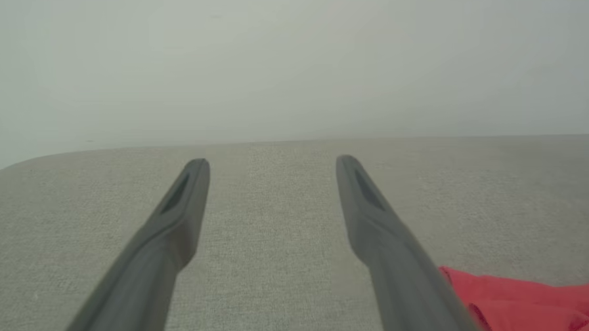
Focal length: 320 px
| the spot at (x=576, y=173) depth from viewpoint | 15.6 in |
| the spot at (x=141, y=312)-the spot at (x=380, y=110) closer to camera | the spot at (x=141, y=312) |
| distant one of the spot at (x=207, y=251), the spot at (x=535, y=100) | the spot at (x=535, y=100) |
